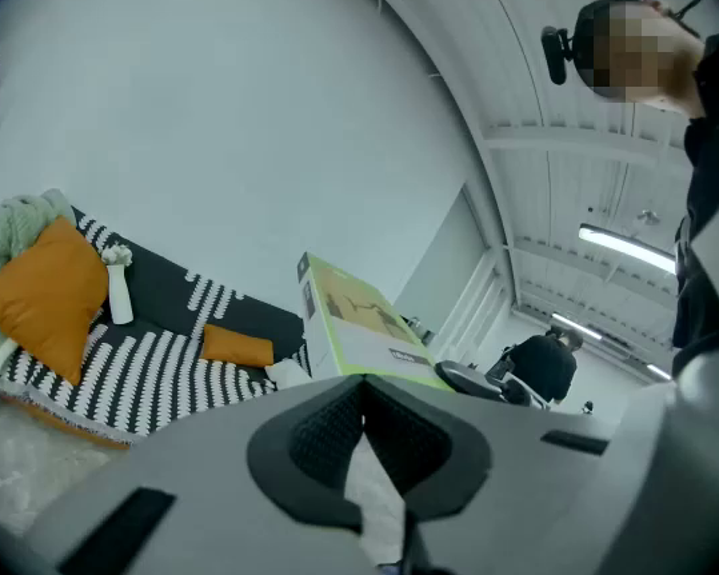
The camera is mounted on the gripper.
If I'm looking through this camera, how far away is the surface at (374, 331)? Answer in a sentence.
Answer:
It's 22.6 centimetres away.
closest to cam between the book at (351, 316) and the surface at (226, 167)? Tell me briefly.
Answer:
Looks like the book at (351, 316).
Of the surface at (278, 164) and the surface at (428, 432), which is a longer way from the camera? Answer in a sentence.
Answer:
The more distant is the surface at (278, 164).
i need the depth for the surface at (282, 122)
Answer in a sentence.
Answer:
The surface at (282, 122) sits about 81.3 centimetres away.
Could you estimate how far the surface at (450, 343) is from the camera? Tell me briefly.
Answer:
294.5 centimetres or so.
Is it more than 4.7 centimetres from the camera to the surface at (351, 416)?
Answer:
yep
how far is it the book at (351, 316) to the surface at (428, 432)
Tell me briefly.
Answer:
roughly 16.9 centimetres
